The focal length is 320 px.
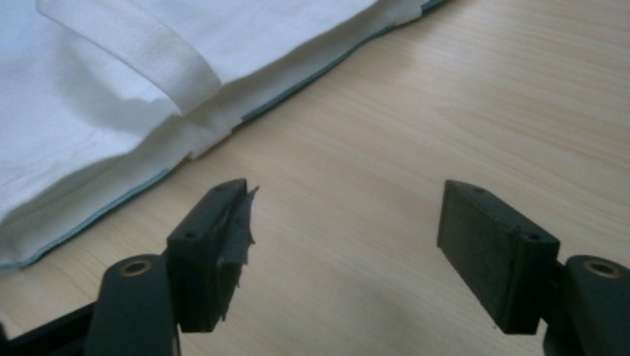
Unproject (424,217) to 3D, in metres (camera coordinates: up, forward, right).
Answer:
(-0.019, 0.158, 0.054)

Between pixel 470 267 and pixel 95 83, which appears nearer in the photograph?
pixel 470 267

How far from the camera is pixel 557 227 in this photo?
0.15 metres

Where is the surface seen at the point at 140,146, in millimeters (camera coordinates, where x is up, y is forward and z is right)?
(18, 178, -96)

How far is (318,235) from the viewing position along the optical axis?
15.4cm

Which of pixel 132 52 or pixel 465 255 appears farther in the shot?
pixel 132 52

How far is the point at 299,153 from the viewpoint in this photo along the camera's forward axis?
0.18 metres

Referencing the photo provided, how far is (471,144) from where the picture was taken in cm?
18.2

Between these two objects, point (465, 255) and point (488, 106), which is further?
point (488, 106)

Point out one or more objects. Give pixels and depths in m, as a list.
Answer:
- strap (140, 51): 0.163 m

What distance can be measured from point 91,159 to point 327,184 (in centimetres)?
12.7

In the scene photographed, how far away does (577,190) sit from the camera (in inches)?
6.44

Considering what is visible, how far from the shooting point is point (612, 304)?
54 millimetres

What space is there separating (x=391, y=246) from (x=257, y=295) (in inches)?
2.52

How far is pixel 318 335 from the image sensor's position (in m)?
0.13

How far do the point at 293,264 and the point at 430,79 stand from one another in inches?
5.97

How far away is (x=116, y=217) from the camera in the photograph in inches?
6.36

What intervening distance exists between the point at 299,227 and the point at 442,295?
70 millimetres
